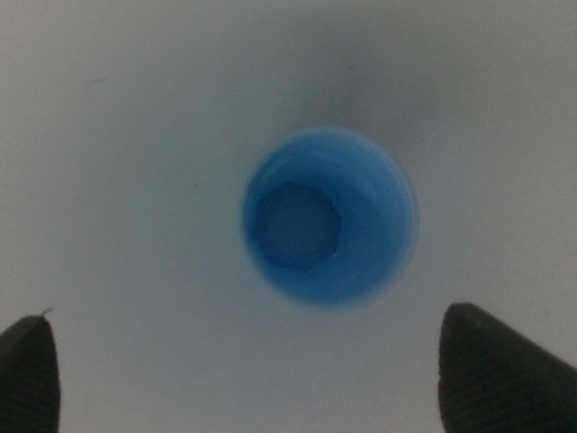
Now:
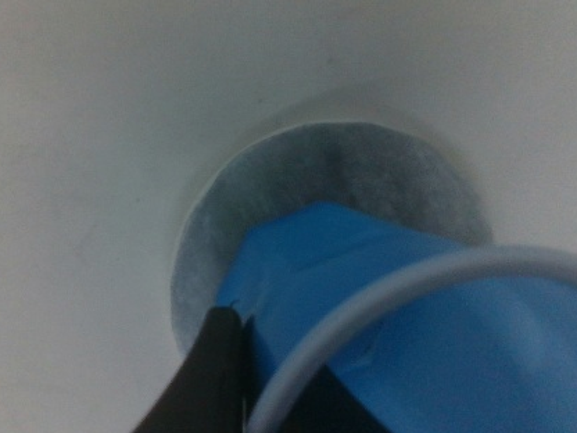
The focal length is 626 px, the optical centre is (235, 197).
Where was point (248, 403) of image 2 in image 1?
on the gripper
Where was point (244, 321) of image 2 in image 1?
on the gripper
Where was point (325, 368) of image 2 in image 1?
on the gripper
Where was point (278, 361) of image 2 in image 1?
on the gripper
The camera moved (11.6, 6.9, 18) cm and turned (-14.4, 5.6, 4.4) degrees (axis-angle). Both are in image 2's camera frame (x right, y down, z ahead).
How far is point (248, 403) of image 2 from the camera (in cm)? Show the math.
Match in image 1: it moves with the camera, so can't triangulate
Estimated depth ≈ 9.6 cm
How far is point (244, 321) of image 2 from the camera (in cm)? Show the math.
Match in image 1: it moves with the camera, so can't triangulate
Estimated depth ≈ 11.3 cm
